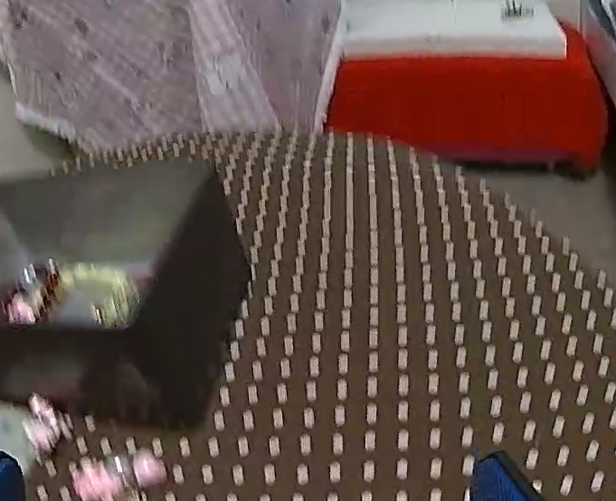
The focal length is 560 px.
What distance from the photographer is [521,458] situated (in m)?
0.18

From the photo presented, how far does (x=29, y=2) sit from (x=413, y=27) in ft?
2.92

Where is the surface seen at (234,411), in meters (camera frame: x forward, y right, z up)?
(0.214, -0.029, -0.064)

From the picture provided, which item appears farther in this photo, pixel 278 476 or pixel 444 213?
pixel 444 213

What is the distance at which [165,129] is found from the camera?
102.2cm

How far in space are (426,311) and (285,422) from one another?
3.06 inches

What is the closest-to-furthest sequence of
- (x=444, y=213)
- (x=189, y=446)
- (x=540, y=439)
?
(x=540, y=439) < (x=189, y=446) < (x=444, y=213)

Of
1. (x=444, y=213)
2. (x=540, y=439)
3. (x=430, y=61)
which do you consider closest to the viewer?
(x=540, y=439)

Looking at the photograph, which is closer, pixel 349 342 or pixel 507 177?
pixel 349 342

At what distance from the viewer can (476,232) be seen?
0.27 meters

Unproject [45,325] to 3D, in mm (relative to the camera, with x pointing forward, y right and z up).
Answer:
(174, -89, -24)

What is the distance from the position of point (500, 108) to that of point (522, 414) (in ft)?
4.02

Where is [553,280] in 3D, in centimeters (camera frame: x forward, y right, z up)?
(23.8, 11.2, -1.2)

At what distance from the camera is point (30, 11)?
91.6 centimetres

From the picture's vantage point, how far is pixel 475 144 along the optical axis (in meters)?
1.36

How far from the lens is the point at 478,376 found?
208 mm

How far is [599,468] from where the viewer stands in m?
0.17

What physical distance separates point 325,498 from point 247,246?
0.14 meters

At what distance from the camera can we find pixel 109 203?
0.26 metres

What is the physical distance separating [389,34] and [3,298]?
122.0 cm

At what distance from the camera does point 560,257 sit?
24.7 cm

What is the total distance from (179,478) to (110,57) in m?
0.94

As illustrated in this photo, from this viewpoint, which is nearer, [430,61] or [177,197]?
[177,197]
